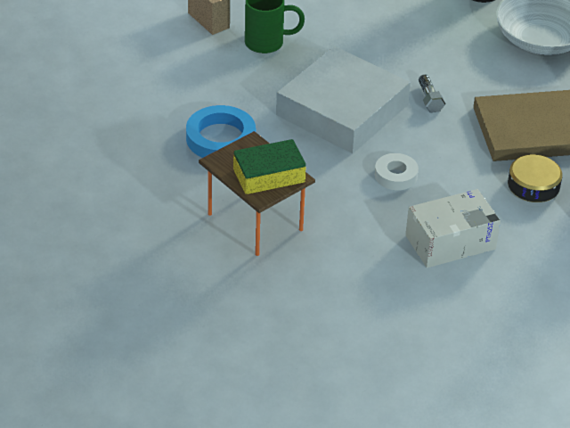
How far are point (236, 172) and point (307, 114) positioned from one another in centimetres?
28.1

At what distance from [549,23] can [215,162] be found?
79.7cm

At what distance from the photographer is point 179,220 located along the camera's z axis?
8.773 feet

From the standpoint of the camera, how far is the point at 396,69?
297.2cm

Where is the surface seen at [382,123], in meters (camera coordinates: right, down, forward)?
(0.164, -0.152, 2.849)

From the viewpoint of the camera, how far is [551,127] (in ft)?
9.289

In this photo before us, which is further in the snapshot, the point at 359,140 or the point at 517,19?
the point at 517,19

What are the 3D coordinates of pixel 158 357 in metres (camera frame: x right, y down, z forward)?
(-0.184, 0.207, 2.462)

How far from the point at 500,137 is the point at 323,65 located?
328 millimetres

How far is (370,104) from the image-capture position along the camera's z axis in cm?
282.0

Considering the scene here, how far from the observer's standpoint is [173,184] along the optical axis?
8.978 ft

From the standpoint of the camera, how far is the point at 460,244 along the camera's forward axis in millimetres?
2607

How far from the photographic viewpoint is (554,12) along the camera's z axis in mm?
3084

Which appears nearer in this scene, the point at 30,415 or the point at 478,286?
the point at 30,415

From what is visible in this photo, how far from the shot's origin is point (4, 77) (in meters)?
2.925

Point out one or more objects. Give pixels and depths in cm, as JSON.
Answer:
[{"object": "bolt", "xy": [431, 95], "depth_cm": 287.2}]

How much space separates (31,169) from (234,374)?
54.9 cm

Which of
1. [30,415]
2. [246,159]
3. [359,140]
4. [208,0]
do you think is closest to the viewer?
[30,415]
